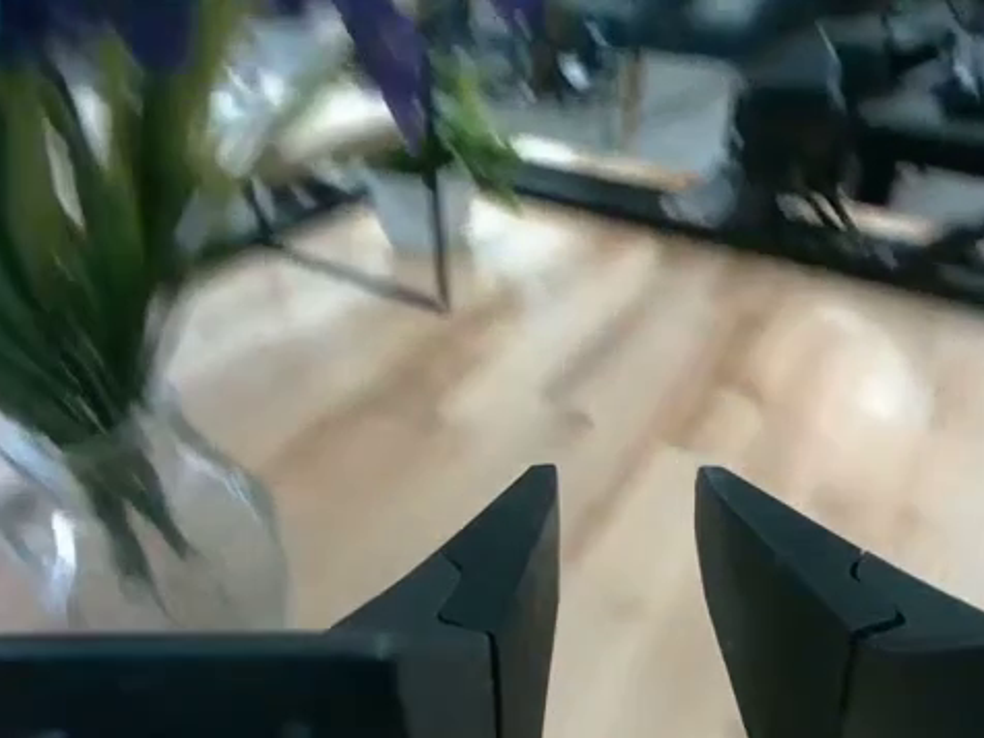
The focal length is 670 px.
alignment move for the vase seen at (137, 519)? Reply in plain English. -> 13.9 cm left and 5.2 cm down in the tool frame.
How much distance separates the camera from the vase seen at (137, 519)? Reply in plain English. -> That's 19.8 cm.
